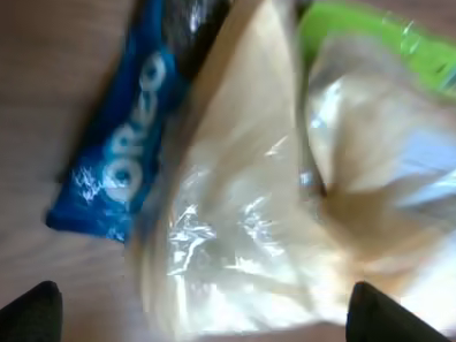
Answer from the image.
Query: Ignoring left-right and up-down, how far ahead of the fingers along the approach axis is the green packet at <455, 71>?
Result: 14.2 centimeters
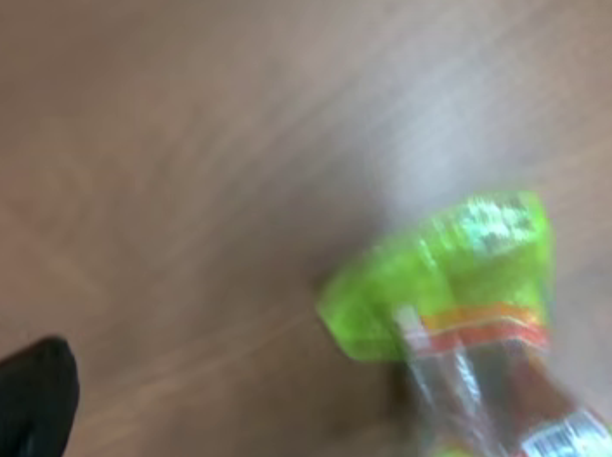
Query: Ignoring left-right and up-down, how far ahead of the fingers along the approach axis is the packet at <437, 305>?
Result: 18.0 centimeters
